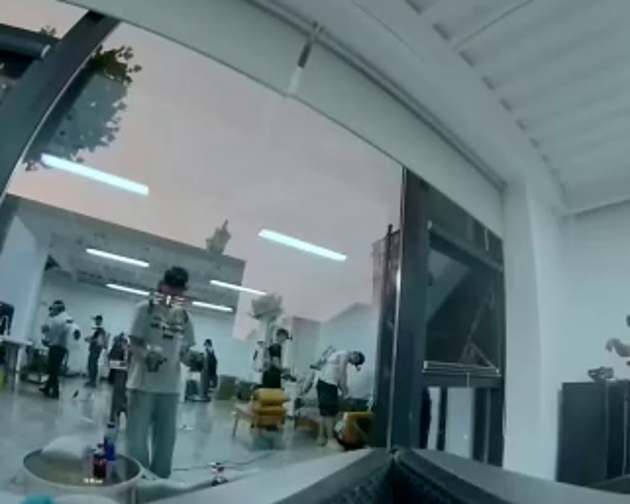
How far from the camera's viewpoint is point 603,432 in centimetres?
116.9

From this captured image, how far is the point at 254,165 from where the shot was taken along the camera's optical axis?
1.488 m

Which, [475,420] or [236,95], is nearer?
[236,95]

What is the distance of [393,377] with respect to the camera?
129.5 centimetres

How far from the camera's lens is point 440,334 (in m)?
1.547

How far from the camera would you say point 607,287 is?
189.1 centimetres

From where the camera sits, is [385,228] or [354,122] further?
[385,228]

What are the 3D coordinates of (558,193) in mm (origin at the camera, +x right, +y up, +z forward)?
(2342, 687, 2325)

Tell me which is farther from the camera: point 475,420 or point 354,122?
point 475,420

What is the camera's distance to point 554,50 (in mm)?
1333

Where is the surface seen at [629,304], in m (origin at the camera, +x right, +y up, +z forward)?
(2.737, -0.366, 1.676)

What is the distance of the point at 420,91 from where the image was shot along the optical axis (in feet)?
5.385

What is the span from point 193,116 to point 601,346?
3.362 m

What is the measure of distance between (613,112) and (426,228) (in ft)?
6.063

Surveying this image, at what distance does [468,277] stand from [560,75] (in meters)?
1.573

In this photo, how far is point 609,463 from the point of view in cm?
107.0

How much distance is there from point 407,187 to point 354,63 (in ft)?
2.440

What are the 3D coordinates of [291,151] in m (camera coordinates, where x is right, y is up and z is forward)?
(-0.121, 0.479, 1.449)

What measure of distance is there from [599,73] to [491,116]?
83.3 centimetres

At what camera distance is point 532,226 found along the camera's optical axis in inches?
72.92

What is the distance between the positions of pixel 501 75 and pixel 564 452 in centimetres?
280.4
